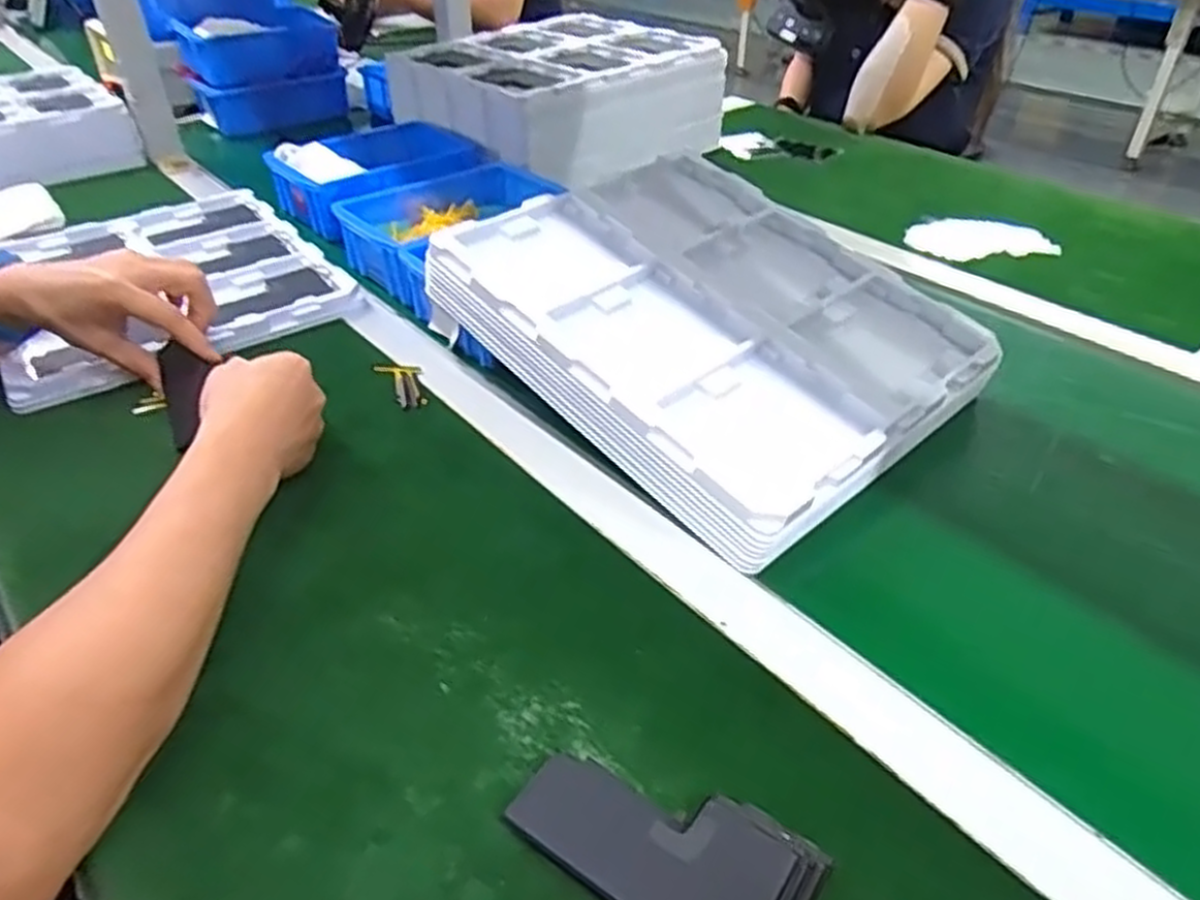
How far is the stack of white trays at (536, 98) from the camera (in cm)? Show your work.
Opposite edges: (394, 120), (721, 46)
Actual span ≈ 42.5 cm
Span in the image = √((721 − 394)² + (120 − 46)²) = 335 px
Focal length ≈ 820 px
Distance from the camera = focal length × actual span / span in the image = 820 × 42.5 / 335 = 104.0 cm
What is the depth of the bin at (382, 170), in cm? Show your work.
Opposite edges: (290, 215), (447, 130)
Actual span ≈ 19.7 cm
Span in the image = √((447 − 290)² + (215 − 130)²) = 179 px
Distance from the camera = focal length × actual span / span in the image = 820 × 19.7 / 179 = 90.2 cm
